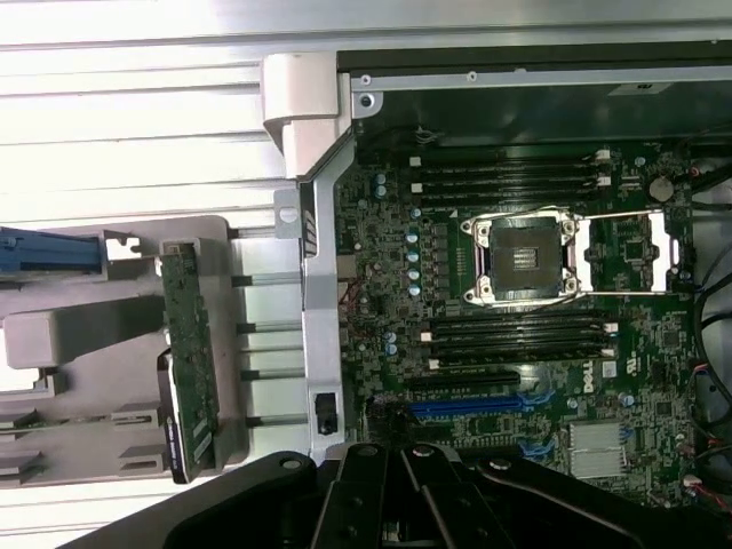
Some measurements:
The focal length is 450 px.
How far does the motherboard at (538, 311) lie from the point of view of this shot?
36.3 cm
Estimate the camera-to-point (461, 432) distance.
36.6 cm
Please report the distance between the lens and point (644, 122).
31.4 cm
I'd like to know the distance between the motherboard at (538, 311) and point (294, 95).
25.7 cm
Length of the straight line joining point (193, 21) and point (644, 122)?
35.8 cm
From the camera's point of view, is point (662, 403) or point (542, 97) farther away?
point (662, 403)
